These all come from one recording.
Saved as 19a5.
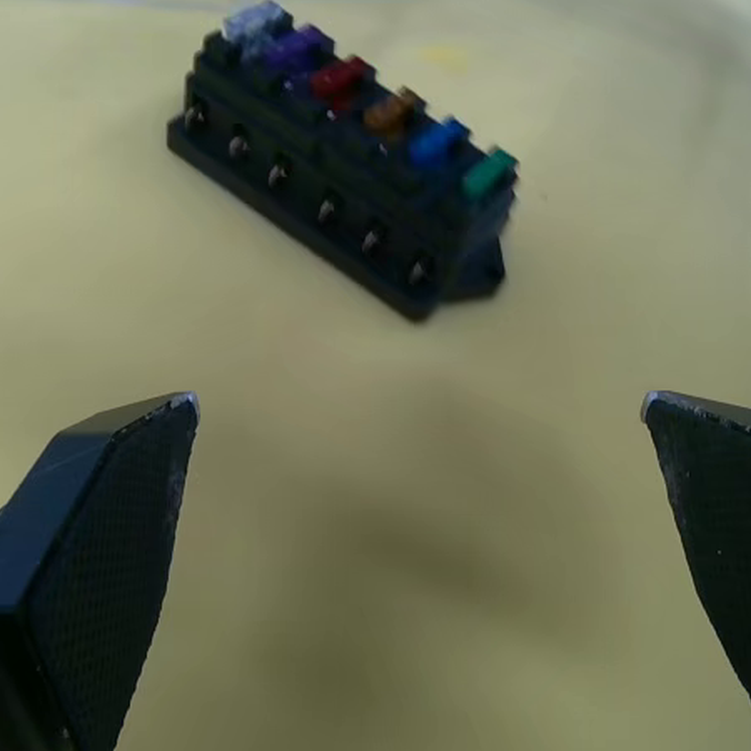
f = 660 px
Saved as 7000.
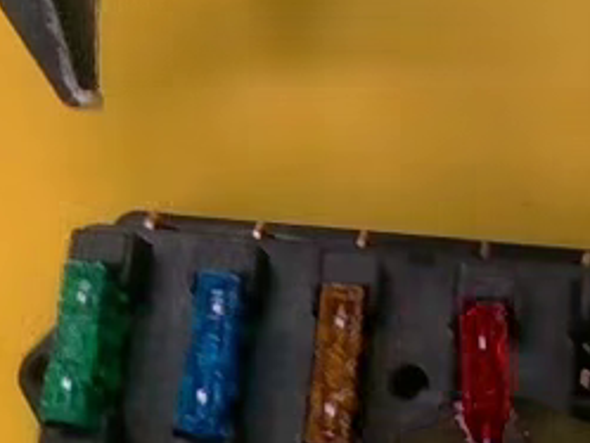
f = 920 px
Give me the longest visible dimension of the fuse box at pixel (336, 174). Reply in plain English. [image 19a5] The longest side of the fuse box at pixel (336, 174) is approximately 4.2 inches.
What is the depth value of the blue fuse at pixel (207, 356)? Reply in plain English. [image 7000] The camera sees the blue fuse at pixel (207, 356) at a depth of 4.6 inches.
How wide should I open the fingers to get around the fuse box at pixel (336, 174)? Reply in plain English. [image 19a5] The fuse box at pixel (336, 174) is roughly 2.0 inches across.
